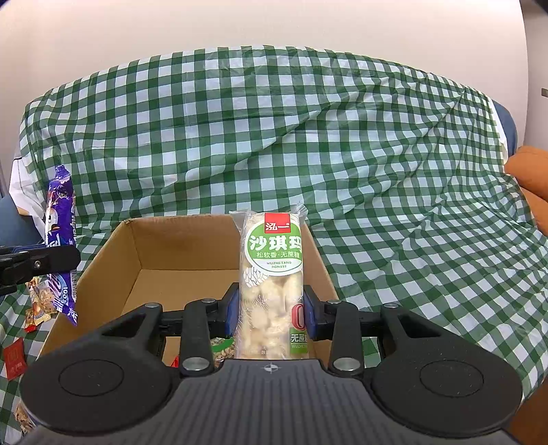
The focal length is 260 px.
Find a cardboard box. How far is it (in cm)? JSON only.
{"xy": [172, 262], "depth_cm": 40.4}
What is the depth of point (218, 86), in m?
0.545
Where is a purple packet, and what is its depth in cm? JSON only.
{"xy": [60, 209], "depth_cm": 13.8}
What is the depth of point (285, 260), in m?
0.136
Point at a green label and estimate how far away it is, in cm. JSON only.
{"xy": [276, 254], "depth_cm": 13.9}
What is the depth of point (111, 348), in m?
0.055
